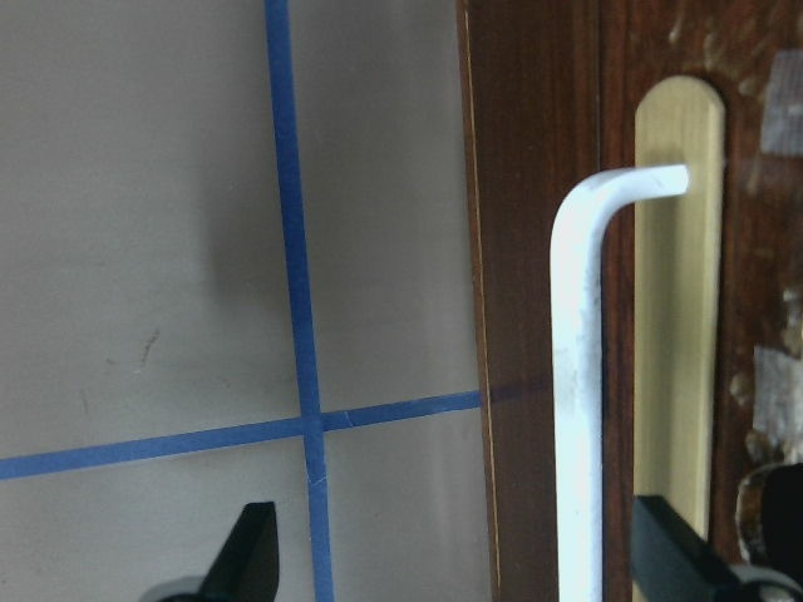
What is the lateral distance, with direction, from the gripper tips to the white handle at <575, 375>? A rough figure will do. 3cm right
what is distance of the white handle at <575, 375> to the camera
A rough figure will do. roughly 15cm
